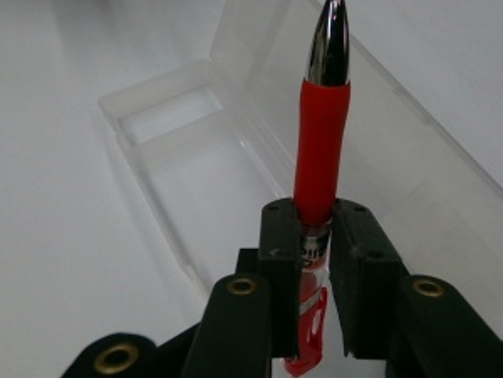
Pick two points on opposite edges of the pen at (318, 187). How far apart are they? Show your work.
Actual size ≈ 1.0 cm
Opposite edges: (296, 186), (336, 189)
Size in pixels = √((336 - 296)² + (189 - 186)²) = 40 px
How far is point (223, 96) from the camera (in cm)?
23.9
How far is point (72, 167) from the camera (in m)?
0.212
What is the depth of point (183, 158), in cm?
21.8
